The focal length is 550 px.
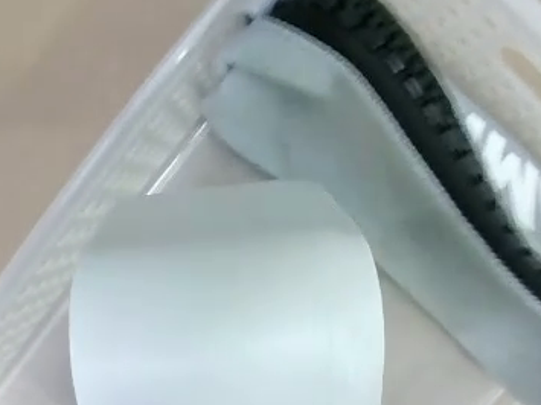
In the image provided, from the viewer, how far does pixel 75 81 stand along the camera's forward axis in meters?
0.232

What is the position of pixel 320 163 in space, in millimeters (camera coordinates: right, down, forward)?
(17, -13, 180)

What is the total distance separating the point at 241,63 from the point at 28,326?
137mm

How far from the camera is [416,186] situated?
145 mm

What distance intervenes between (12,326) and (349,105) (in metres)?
0.138

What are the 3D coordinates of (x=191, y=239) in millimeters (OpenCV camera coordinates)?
(-12, 6, 84)

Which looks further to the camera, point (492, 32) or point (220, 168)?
point (220, 168)

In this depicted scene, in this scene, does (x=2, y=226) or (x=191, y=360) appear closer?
(x=191, y=360)

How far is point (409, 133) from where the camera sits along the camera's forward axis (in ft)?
0.448

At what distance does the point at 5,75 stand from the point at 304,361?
0.708 feet

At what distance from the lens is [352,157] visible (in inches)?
6.59

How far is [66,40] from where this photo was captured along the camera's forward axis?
232 millimetres

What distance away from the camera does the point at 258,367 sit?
0.074 meters

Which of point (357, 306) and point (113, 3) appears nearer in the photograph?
point (357, 306)

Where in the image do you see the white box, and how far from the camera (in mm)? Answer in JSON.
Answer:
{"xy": [229, 343], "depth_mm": 74}

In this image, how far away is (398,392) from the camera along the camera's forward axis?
24.5 centimetres

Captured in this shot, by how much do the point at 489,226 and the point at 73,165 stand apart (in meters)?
0.174

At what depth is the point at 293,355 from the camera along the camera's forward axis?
0.074 metres
